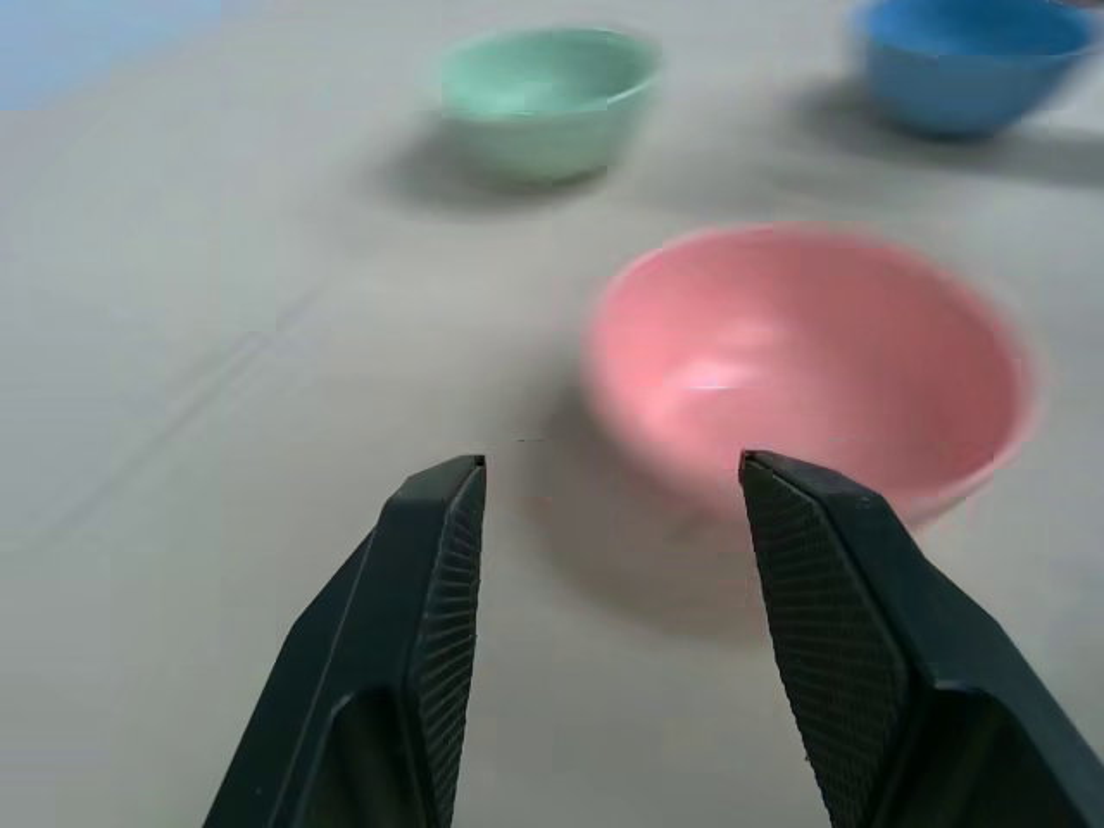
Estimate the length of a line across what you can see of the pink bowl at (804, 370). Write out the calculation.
Physical size ≈ 12.8 cm
Edges: (585, 357), (1032, 385)
Size in the image = √((1032 − 585)² + (385 − 357)²) = 448 px
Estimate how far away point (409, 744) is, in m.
0.061
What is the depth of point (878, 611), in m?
0.062
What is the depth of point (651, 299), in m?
0.243
